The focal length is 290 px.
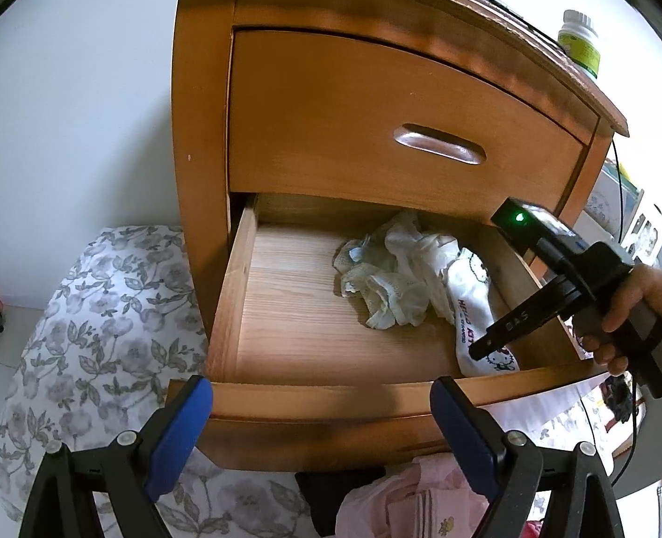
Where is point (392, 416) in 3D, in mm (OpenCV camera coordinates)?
(29, 66, 116)

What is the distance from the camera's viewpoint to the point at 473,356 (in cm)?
25.1

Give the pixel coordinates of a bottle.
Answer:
(580, 44)

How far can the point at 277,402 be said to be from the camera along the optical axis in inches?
4.41

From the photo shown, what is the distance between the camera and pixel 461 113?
20.7cm

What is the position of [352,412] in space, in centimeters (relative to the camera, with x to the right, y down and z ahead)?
(1.0, 6.3, 11.4)

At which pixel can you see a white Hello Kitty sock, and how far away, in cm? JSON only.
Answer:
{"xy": [475, 315], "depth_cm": 30.5}

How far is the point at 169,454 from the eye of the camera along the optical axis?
63 mm

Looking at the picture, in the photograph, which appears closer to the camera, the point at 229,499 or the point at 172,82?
the point at 172,82

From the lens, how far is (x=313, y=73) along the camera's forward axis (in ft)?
0.594

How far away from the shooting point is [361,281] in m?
0.297

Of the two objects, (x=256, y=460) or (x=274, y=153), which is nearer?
(x=256, y=460)

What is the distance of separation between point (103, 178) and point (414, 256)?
2.378 ft

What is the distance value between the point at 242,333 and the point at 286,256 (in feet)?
0.389

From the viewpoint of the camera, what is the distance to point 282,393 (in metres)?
0.115

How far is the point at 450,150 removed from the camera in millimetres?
233

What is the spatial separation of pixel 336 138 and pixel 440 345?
0.221m

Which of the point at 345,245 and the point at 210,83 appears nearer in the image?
the point at 210,83

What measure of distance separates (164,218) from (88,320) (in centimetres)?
32.7
